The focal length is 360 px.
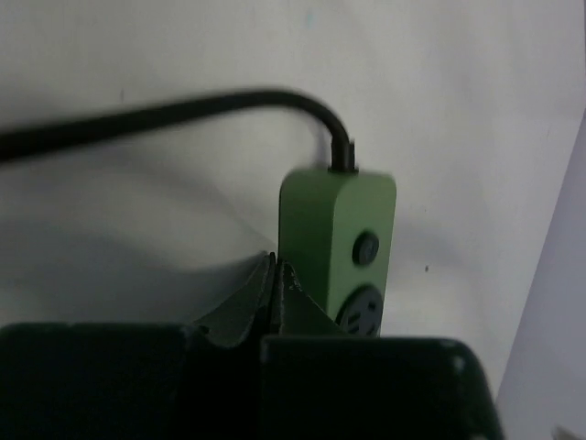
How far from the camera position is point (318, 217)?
135 millimetres

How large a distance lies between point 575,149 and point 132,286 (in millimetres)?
902

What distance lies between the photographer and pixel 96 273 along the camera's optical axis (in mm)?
104

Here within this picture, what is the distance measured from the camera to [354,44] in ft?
0.536

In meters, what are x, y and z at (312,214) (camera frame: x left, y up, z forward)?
(-0.008, 0.003, 0.136)

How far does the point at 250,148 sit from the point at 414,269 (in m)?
0.180

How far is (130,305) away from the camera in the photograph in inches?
4.45

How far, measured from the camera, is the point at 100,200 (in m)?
0.100

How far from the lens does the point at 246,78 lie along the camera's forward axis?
126 mm

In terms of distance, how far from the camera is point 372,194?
0.145m

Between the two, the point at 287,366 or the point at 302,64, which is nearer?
the point at 287,366

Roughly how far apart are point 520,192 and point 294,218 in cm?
42.7

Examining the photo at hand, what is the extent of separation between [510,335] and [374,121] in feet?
2.001

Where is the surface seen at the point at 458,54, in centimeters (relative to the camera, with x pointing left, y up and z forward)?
(-11.4, 11.4, 24.2)

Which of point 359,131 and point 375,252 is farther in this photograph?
point 359,131

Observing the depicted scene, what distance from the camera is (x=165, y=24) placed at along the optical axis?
10.2 cm

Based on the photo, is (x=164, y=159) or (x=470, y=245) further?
(x=470, y=245)

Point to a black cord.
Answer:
[165, 115]
